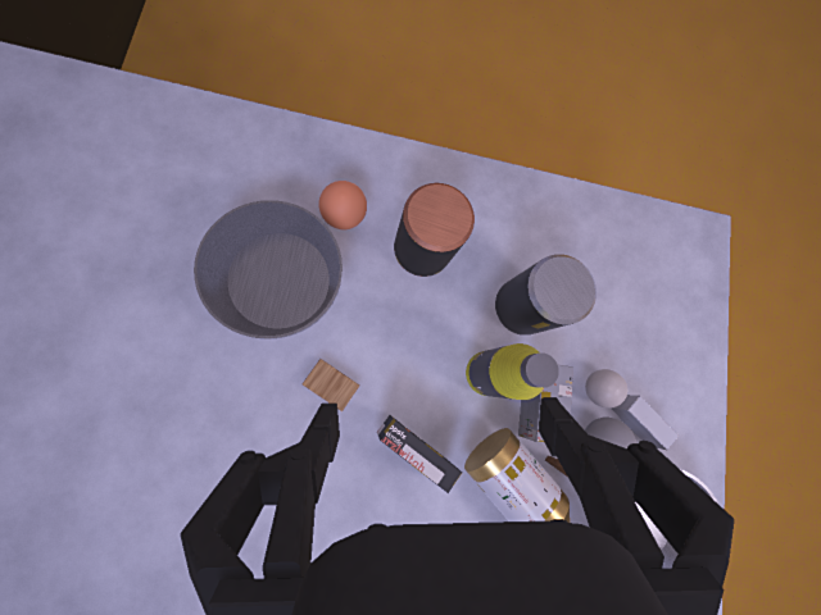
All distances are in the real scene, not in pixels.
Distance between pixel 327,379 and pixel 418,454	13.3 cm
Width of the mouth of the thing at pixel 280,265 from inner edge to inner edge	14.4 cm
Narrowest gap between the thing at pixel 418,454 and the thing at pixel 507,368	8.3 cm
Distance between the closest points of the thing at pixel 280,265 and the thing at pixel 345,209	1.5 cm
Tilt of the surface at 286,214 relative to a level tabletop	78°
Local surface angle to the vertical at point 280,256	90°
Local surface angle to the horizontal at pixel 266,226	68°
